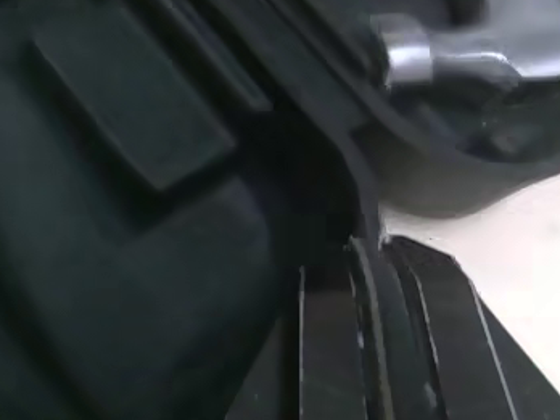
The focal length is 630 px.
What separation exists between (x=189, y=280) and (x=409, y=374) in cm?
5.5

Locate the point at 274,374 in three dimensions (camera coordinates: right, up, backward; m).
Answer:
(-0.001, -0.017, -0.068)

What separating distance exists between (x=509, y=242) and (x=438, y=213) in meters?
0.02

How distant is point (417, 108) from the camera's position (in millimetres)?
127

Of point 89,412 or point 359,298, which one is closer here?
point 359,298

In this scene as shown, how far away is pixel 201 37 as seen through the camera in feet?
0.42

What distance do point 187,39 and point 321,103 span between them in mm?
34

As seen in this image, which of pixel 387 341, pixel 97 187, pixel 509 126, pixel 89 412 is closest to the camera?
pixel 387 341

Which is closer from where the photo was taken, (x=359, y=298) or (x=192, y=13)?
(x=359, y=298)

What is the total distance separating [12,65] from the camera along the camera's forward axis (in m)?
0.13

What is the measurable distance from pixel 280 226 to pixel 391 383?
0.06 m

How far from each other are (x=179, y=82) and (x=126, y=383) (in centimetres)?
6.1

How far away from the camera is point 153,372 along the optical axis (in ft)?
0.34

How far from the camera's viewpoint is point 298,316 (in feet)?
0.24

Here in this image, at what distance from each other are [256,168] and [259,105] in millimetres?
12

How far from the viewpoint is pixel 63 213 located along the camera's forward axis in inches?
4.57

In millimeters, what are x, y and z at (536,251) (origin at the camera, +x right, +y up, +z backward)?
(64, -11, -154)

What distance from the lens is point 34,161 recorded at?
0.389 feet

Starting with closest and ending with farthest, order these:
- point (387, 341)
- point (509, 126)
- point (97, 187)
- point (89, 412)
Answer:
point (387, 341) → point (89, 412) → point (97, 187) → point (509, 126)

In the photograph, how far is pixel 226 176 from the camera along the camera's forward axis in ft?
0.40

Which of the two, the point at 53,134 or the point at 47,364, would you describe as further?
the point at 53,134

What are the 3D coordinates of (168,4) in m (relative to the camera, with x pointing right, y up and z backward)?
(-0.023, 0.043, -0.132)

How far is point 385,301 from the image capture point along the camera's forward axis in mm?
72
